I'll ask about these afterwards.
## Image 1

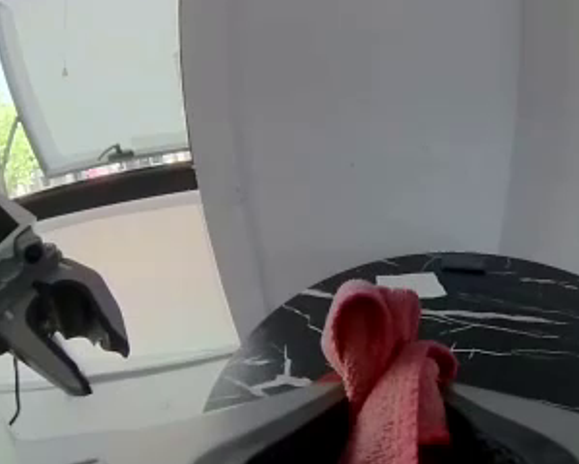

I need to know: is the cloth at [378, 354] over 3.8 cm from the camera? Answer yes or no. Yes
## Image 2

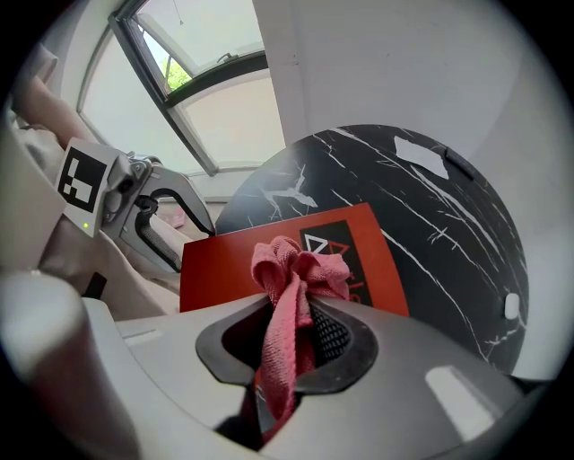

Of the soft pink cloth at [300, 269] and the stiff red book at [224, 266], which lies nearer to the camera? I'd say the soft pink cloth.
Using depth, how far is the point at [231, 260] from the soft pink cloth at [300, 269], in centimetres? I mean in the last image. Roughly 8.4 cm in a straight line.
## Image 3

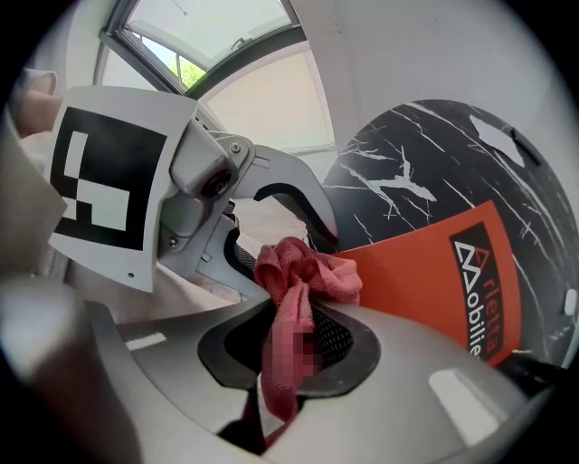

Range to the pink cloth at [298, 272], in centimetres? The camera is 10.2 cm from the pink cloth at [298, 272].
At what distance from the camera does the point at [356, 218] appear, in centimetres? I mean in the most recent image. That's 15.3 cm.
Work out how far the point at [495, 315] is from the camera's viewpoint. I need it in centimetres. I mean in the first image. Its depth is about 40.2 cm.
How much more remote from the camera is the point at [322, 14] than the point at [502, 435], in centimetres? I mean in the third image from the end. It's 62.5 cm farther away.
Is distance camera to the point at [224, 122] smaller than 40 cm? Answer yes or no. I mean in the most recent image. No
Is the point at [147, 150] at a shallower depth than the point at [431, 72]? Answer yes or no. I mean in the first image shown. No
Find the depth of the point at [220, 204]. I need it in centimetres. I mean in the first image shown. Roughly 79.1 cm from the viewpoint.
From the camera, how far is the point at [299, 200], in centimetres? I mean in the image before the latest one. About 20.5 cm from the camera.
